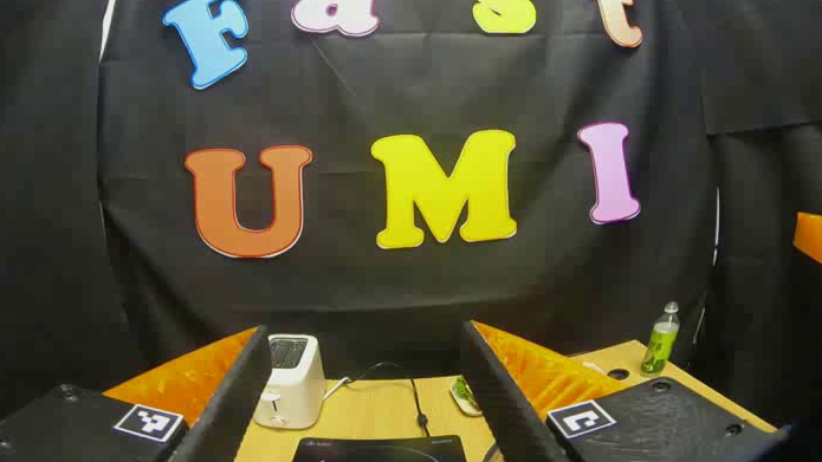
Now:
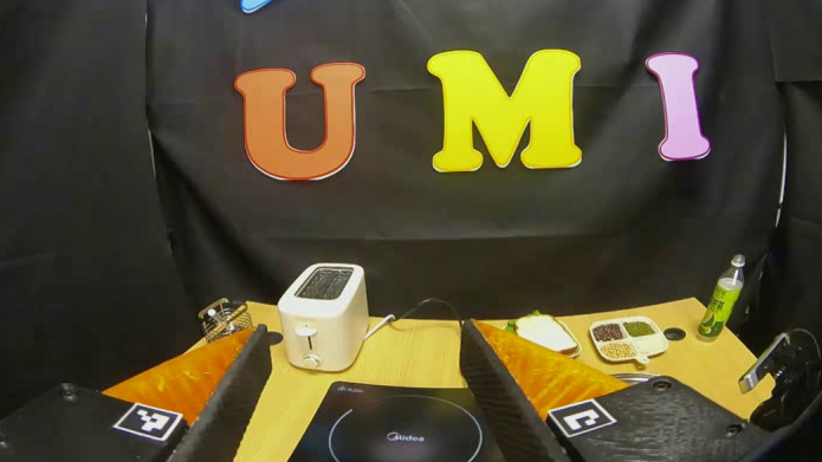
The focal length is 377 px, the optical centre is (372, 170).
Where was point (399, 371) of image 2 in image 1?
[360, 426]
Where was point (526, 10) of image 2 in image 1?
[466, 90]
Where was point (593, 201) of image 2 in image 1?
[529, 267]
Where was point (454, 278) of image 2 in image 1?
[402, 343]
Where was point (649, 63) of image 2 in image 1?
[581, 134]
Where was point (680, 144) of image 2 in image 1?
[611, 208]
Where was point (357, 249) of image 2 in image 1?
[309, 321]
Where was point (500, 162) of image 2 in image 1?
[440, 237]
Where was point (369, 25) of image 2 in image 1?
[317, 108]
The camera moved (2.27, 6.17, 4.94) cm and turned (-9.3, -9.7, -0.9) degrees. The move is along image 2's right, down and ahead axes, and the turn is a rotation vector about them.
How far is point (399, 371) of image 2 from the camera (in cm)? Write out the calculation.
In image 1: (360, 426)
Lens distortion: too large to triangulate
Estimated depth ~ 58.4 cm
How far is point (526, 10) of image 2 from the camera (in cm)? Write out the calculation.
In image 1: (466, 90)
Lens distortion: too large to triangulate
Estimated depth ~ 73.8 cm
